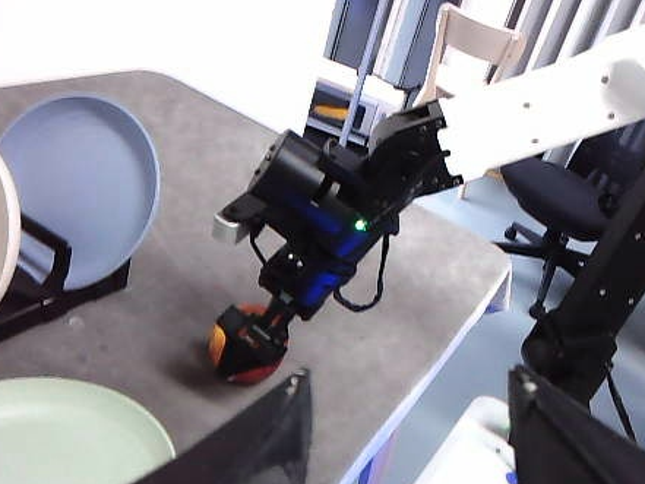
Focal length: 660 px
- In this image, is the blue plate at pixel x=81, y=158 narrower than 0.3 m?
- Yes.
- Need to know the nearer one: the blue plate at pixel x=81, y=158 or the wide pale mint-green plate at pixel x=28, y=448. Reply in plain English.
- The wide pale mint-green plate is closest.
